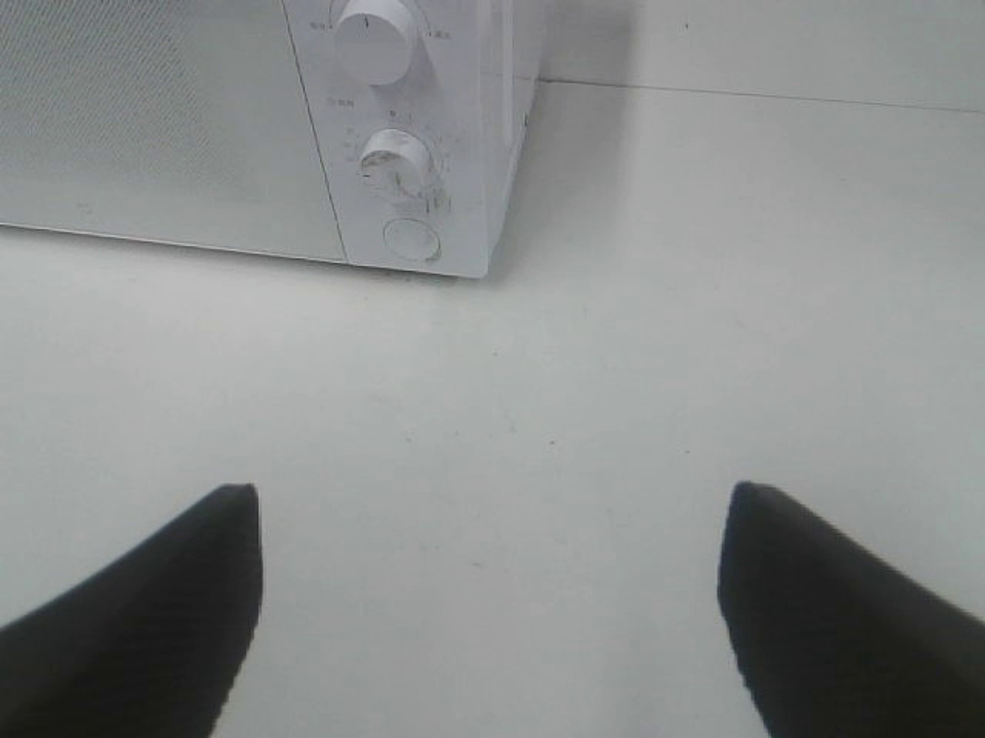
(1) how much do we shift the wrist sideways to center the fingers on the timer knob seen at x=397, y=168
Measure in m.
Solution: 0.043 m left
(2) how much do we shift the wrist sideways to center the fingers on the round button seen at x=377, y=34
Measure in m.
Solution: 0.045 m left
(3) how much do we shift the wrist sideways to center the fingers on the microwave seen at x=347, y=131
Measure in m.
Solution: 0.070 m left
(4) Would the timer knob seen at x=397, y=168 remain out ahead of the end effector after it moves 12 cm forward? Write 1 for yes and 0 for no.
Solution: 1
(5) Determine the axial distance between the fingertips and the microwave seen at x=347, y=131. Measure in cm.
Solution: Approximately 32.2 cm
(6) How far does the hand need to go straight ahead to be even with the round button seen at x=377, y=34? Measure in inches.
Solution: Approximately 10.6 in
